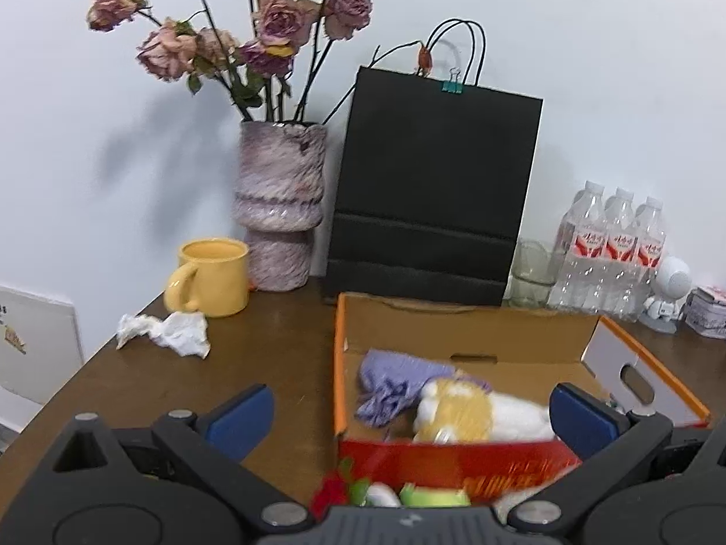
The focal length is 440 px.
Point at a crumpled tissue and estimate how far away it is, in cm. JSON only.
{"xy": [165, 333], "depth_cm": 42.5}
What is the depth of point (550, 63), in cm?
61.3
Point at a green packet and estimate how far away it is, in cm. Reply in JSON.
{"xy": [435, 496], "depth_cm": 27.1}
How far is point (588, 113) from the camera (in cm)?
64.3
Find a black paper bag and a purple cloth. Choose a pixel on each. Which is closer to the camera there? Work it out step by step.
Black paper bag: at (435, 193), depth ≈ 57.2 cm
Purple cloth: at (392, 380), depth ≈ 36.8 cm
Depths: 36.8 < 57.2
Answer: purple cloth
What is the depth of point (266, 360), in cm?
44.5
